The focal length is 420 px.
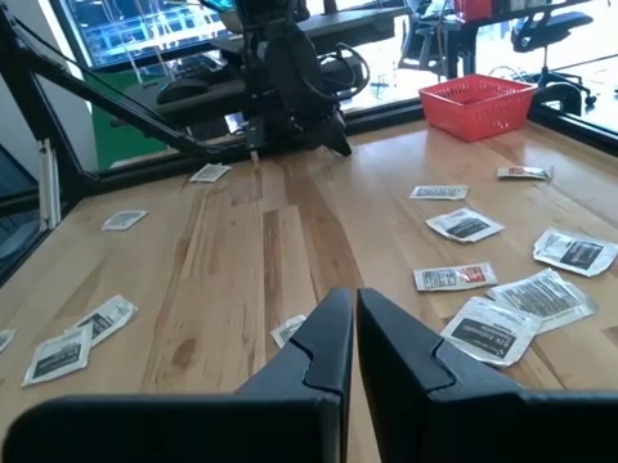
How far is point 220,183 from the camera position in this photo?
2.109 ft

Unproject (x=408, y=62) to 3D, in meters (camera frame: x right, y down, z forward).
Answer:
(0.624, -1.057, 2.585)

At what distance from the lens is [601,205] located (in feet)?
1.259

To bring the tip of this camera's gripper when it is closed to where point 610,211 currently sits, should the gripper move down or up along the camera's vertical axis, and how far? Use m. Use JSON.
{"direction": "up", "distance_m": 0.037}

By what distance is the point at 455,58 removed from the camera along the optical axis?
7.667 feet

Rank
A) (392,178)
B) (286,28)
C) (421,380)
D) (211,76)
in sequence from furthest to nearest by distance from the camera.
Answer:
(211,76) > (392,178) > (286,28) > (421,380)

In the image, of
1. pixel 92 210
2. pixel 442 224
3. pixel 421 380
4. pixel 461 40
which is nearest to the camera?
pixel 421 380

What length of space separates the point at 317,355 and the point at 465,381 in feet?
0.076

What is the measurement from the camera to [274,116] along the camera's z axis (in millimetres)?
694

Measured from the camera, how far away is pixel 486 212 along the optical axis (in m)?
0.415

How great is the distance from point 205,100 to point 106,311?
610 millimetres

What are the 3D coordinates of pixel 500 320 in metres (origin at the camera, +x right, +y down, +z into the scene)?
(0.133, 0.062, 0.286)

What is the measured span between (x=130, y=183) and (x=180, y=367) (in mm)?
483

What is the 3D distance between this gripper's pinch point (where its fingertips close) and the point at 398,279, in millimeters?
253

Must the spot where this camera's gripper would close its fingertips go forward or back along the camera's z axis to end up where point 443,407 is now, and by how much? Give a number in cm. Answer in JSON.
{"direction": "back", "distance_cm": 5.7}

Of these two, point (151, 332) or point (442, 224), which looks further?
point (442, 224)

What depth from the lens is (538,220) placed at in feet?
1.261

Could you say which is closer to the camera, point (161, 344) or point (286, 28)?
point (161, 344)

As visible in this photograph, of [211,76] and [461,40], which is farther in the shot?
[461,40]

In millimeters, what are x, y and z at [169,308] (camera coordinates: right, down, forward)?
(-128, 71, 387)

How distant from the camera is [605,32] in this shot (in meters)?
3.347

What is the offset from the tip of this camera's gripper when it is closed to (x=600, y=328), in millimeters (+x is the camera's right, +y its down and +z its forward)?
(176, 44, 155)

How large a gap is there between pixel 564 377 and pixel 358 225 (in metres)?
0.245

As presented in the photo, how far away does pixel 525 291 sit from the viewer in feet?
1.008

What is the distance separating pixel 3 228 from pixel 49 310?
2733 mm

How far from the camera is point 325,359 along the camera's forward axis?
0.067 m

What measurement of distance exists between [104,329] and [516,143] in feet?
1.740
